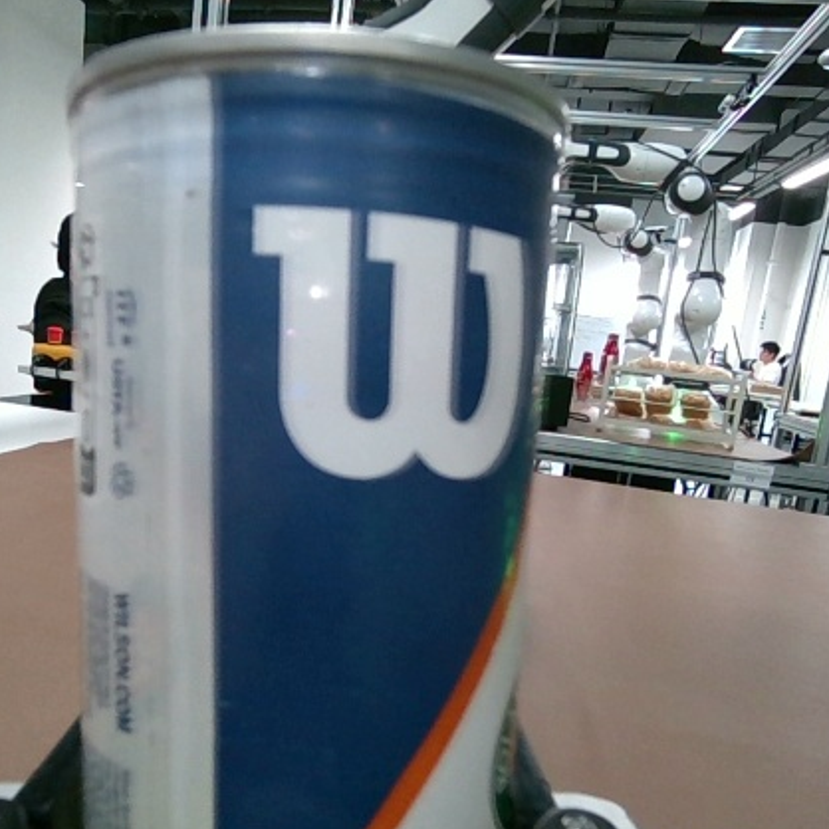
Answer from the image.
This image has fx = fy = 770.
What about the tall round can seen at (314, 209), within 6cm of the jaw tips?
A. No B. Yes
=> A
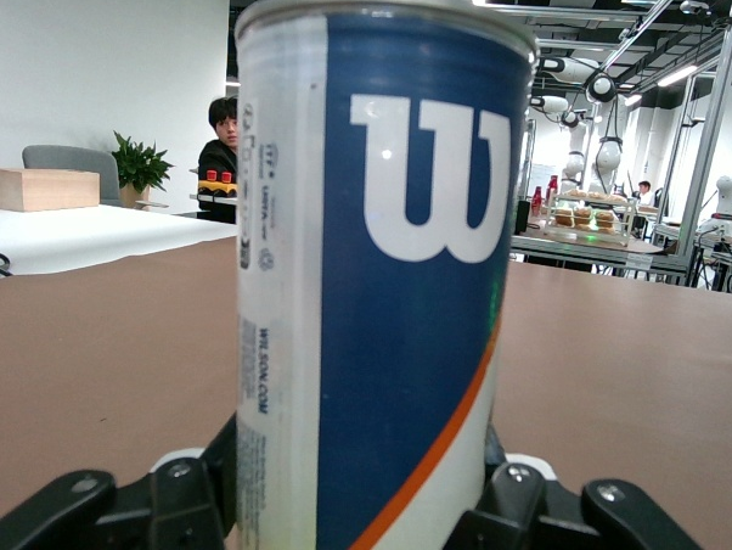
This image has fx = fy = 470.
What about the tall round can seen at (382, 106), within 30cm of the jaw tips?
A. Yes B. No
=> A
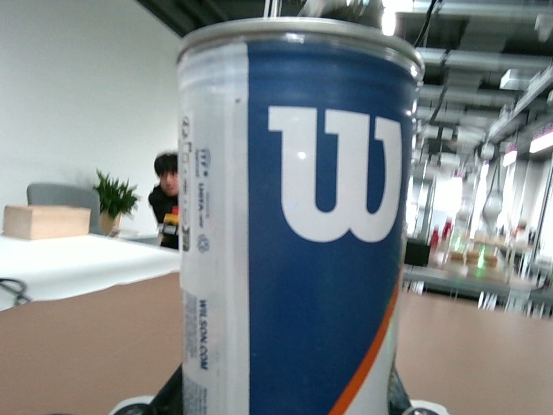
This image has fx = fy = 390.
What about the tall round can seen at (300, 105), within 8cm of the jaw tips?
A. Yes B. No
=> B
